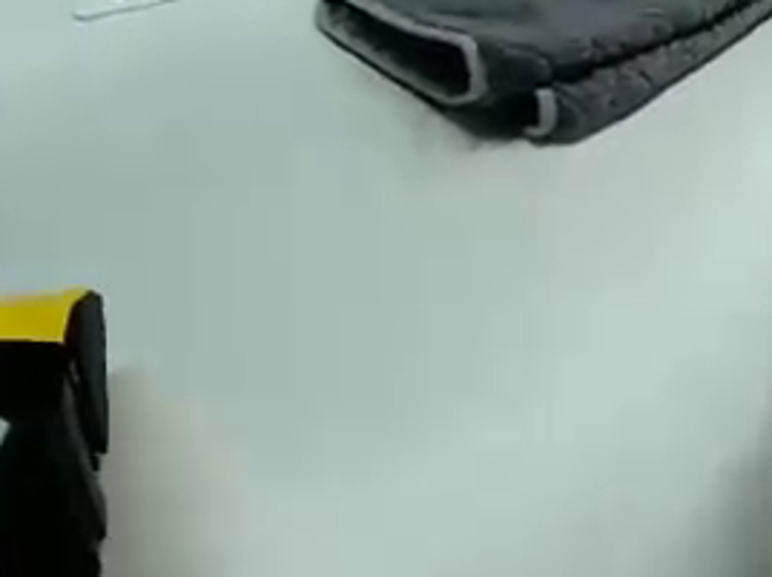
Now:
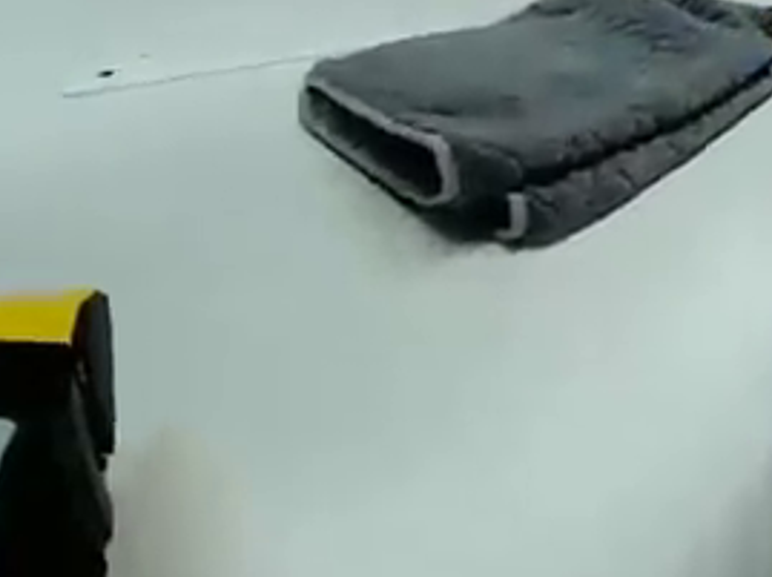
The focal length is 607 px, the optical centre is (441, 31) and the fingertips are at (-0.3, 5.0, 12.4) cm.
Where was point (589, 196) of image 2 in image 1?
[613, 96]
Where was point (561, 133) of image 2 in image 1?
[583, 35]
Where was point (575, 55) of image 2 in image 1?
out of view
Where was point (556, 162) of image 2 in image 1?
[582, 60]
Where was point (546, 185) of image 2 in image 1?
[572, 82]
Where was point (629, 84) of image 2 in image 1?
out of view
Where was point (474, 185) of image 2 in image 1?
[503, 82]
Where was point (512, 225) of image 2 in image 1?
[540, 121]
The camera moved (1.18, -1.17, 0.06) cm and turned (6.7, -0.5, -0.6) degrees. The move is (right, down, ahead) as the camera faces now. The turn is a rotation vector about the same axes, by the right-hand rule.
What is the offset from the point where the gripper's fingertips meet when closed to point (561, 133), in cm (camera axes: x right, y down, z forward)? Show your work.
Same point in image 1: (583, 35)
Lens distortion: small
With the camera's turn undone = (583, 35) rotated by (-6.7, 0.5, 0.6) degrees = (589, 108)
Parallax in x = 589 − 561 = 28 px
Pixels from centre = 589 − 441 = 148 px
Depth = (focal length × move right − pixels from centre × move ahead) ÷ parallax = (607 × 1.18 − 148 × 0.06) ÷ 28 = (716.26 − 8.88) ÷ 28 = 707.38 ÷ 28 = 25.3 cm
Right of the camera ≈ 5.1 cm
Down from the camera ≈ 4.4 cm
From the fingertips = (right, down, depth) − fingertips = (5.1, 4.4, 25.3) − (-0.3, 5.0, 12.4) = (5.4, -0.6, 12.9) cm
Between the fingers? no
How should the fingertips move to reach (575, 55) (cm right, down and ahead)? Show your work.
Same point in image 1: out of view, so can't triangulate
Depth by eye ≈ 34.4 cm
Right of the camera = (x − centre x) × depth ÷ focal length = (575 − 441) × 34.4 ÷ 607 = 7.6 cm
Down from the camera = (y − centre y) × depth ÷ focal length = (55 − 31) × 34.4 ÷ 607 = 1.4 cm
From the fingertips = (right, down, depth) − fingertips = (7.6, 1.4, 34.4) − (-0.3, 5.0, 12.4) = (7.9, -3.6, 22.0) cm
Between the fingers? no
